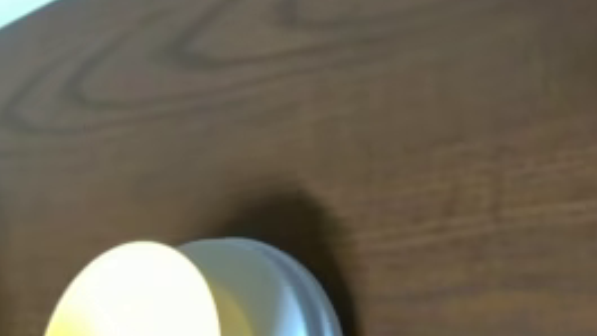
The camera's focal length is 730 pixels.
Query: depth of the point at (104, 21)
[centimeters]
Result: 58.0 cm
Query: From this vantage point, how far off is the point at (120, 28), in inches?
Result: 22.2 in
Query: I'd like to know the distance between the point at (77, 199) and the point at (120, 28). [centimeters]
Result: 13.8 cm
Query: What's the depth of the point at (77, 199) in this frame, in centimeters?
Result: 52.0 cm
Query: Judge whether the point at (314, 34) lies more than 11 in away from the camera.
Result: Yep
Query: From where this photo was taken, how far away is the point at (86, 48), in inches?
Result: 22.9 in
